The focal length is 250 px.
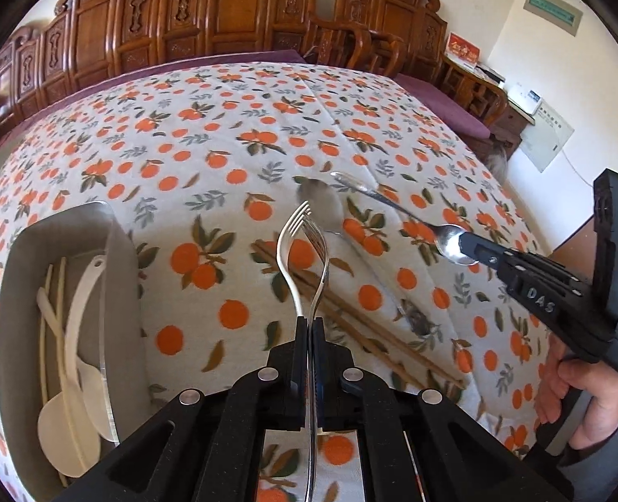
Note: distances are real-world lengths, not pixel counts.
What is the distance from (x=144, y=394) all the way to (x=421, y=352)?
19.9 cm

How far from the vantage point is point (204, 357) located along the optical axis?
14.3cm

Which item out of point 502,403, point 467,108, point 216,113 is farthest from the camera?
point 467,108

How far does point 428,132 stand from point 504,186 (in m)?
1.54

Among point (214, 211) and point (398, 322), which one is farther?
point (214, 211)

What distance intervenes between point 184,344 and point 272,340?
61 millimetres

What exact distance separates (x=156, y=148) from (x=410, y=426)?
0.33 metres

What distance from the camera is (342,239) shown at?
0.22 m

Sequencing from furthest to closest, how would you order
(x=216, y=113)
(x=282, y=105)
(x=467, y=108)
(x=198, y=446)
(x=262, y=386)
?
1. (x=467, y=108)
2. (x=282, y=105)
3. (x=216, y=113)
4. (x=262, y=386)
5. (x=198, y=446)

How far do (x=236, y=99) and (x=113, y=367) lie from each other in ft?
1.26

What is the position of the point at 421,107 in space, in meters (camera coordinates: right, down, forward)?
(0.262, -0.340, 0.479)

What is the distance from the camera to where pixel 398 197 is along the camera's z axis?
10.34 inches

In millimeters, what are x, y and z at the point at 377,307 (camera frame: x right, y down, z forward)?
(53, 43, 186)

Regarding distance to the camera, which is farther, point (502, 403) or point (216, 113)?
point (216, 113)

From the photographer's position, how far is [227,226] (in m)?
0.20

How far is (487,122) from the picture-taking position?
35.56 inches

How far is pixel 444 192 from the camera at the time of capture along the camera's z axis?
0.958 ft

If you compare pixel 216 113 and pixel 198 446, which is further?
pixel 216 113

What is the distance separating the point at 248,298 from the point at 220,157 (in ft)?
0.54

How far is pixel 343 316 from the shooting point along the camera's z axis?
6.98 inches

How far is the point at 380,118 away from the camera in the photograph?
377mm

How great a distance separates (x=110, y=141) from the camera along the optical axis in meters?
0.24

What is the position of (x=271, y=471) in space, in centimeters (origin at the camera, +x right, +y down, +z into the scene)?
(-2.4, 13.5, 11.0)
